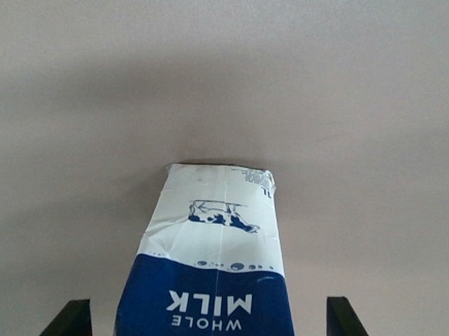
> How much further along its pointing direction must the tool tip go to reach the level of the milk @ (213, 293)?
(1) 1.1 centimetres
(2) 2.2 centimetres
(1)
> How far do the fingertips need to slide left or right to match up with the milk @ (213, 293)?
right: 0.1 centimetres
